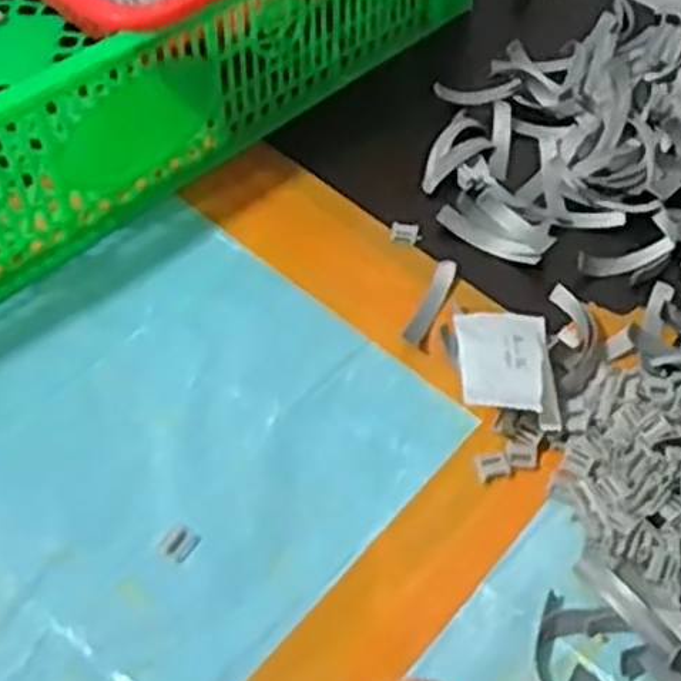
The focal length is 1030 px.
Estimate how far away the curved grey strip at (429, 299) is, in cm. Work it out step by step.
Endpoints: (453, 261), (409, 344)
Actual size ≈ 4.3 cm
Size in pixels = sqrt((453 - 409)^2 + (344 - 261)^2) = 94 px
Depth = focal length * actual size / size in pixels = 1030 * 4.3 / 94 = 47.1 cm
